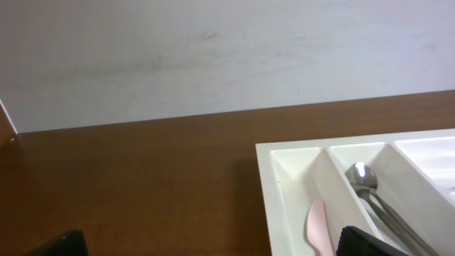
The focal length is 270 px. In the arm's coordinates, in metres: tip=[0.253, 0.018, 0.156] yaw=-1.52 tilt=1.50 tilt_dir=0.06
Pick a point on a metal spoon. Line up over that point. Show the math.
Metal spoon: pixel (359, 174)
Where the gripper would land: below the picture
Offset right in the picture ≈ 0.176 m
Offset up in the picture ≈ 0.222 m
Picture right, in the arm's axes = (cos(yaw), sin(yaw)) = (cos(-1.52), sin(-1.52)) = (0.051, -0.999)
Picture up, in the arm's axes = (-sin(yaw), cos(yaw)) = (0.999, 0.051)
Move = offset right · picture right + offset up · picture up = 0.176 · (0.051, -0.999) + 0.222 · (0.999, 0.051) = (0.231, -0.165) m
New position = tip + move = (0.253, 0.018) + (0.231, -0.165) = (0.484, -0.147) m
Length of the move = √(0.231² + (-0.165)²) = 0.284 m
Already lined up (within 0.02 m)? 0.284 ≥ 0.02, so no
